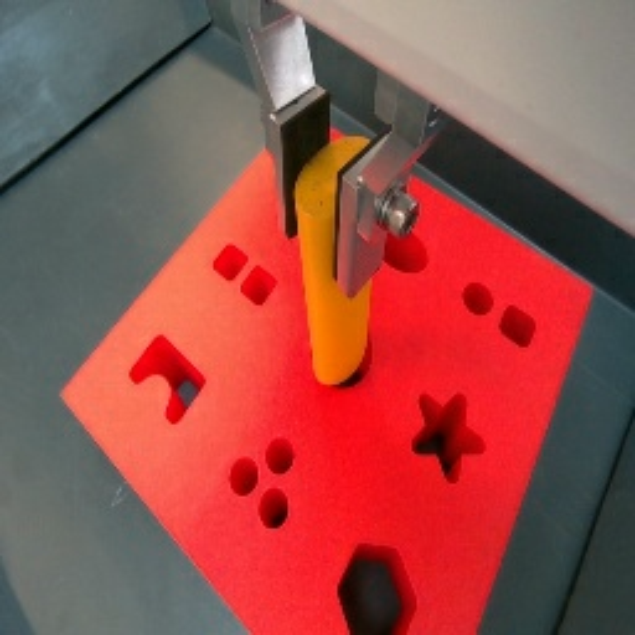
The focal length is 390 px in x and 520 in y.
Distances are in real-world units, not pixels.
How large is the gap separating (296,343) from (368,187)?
124mm

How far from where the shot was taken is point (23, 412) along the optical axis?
0.275 m

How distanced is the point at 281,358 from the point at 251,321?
0.027 m

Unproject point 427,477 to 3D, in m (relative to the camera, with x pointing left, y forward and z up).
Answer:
(-0.060, 0.196, -0.061)

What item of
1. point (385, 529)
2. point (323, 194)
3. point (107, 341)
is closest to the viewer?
point (323, 194)

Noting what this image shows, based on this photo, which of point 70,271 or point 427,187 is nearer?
point 427,187

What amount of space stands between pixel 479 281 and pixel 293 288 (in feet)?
0.381

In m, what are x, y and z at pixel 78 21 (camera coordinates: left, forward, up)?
(0.232, 0.384, 0.223)

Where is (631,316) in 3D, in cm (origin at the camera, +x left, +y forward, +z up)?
(-23.5, 28.1, 0.1)

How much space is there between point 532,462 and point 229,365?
0.167 m

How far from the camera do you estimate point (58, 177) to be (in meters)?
0.367

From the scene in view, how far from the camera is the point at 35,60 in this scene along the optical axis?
0.368m

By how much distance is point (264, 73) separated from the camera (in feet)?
0.440

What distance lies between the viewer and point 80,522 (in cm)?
24.4

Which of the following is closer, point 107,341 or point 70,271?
point 107,341

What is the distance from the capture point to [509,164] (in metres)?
0.294

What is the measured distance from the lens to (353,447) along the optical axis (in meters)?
0.204

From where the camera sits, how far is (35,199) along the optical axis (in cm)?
35.7

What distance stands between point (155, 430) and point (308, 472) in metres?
0.087

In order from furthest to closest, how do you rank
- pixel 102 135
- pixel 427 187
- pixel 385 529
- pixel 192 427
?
pixel 102 135 → pixel 427 187 → pixel 192 427 → pixel 385 529

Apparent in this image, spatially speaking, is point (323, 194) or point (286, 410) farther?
point (286, 410)

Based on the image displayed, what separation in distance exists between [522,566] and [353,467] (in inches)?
4.48

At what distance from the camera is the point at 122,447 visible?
0.209 metres
